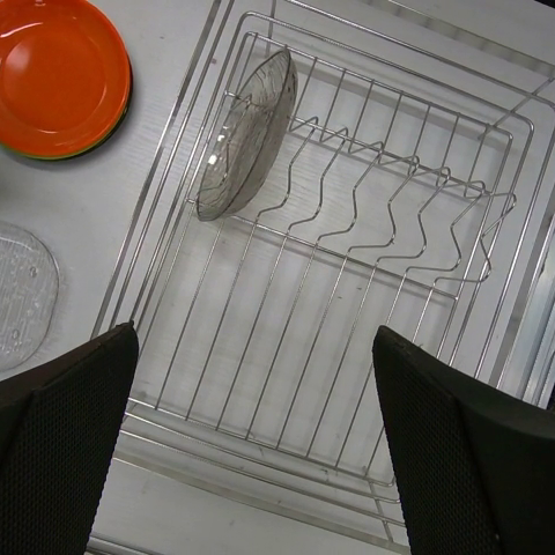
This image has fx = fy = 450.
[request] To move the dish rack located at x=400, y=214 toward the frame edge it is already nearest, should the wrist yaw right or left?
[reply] Left.
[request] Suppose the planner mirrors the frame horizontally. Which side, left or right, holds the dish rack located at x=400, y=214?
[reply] Left.
